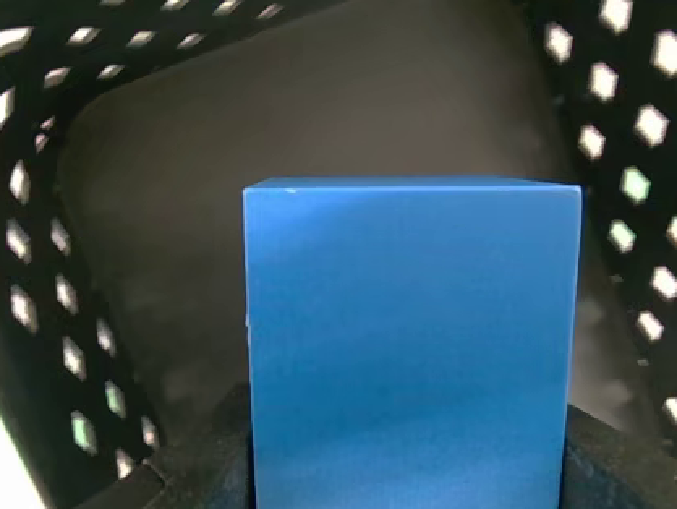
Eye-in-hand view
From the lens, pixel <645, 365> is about 16.7 cm away.
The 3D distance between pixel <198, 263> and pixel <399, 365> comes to 8.8 cm.
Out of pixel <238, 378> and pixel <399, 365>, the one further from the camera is pixel <238, 378>.
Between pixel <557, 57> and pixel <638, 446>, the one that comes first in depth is pixel <638, 446>.
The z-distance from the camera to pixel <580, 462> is 7.6 cm.
